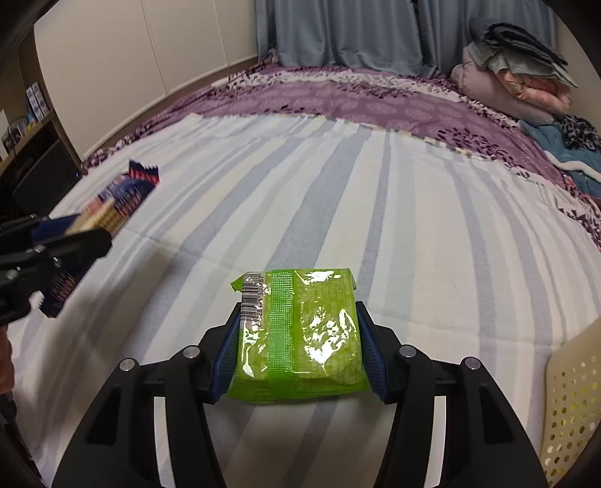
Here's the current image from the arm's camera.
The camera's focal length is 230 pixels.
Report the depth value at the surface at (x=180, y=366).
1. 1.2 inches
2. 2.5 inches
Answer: 2.
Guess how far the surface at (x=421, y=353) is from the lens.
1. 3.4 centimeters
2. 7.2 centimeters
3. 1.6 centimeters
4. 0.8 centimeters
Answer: 2.
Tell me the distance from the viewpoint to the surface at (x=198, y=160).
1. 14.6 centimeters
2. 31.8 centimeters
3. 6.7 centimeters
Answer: 2.
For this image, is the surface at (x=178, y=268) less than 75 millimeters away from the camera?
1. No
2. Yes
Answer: 1.
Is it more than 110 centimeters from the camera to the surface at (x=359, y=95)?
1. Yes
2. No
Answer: 2.
